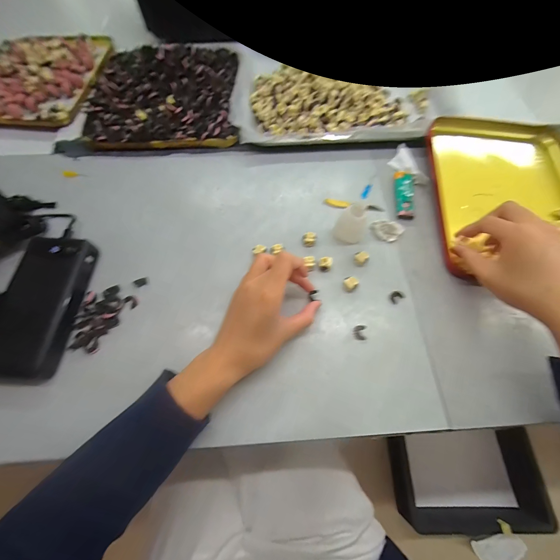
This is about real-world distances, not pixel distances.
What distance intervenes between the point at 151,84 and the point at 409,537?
130.8cm

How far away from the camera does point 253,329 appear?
9.24 inches

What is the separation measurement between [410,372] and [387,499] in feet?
2.715

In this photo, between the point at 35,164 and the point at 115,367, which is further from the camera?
the point at 35,164

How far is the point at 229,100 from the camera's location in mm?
406

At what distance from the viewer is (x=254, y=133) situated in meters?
0.391

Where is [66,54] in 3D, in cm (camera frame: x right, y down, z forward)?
(-37.8, -39.8, 45.5)

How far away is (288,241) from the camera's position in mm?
339

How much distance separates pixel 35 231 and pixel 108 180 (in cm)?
10.9

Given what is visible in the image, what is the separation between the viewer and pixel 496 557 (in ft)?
2.482

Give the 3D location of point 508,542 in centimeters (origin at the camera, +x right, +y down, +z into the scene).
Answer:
(67.8, 78.1, 76.5)

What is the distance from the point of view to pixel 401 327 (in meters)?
0.294

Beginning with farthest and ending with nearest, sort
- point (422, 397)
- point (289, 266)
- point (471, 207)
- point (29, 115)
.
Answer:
point (29, 115) > point (471, 207) > point (422, 397) > point (289, 266)

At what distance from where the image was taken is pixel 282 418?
25.3 cm

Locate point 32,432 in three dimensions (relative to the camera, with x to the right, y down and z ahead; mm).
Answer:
(-244, 151, 255)

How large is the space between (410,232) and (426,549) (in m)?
0.996

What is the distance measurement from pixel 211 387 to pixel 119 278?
184 mm

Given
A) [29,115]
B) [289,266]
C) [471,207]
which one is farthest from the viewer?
[29,115]

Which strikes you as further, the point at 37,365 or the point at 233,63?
the point at 233,63

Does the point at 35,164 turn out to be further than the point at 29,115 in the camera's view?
No

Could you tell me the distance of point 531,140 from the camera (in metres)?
0.396

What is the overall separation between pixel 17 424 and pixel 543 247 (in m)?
0.519

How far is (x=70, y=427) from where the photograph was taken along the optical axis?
0.263 metres
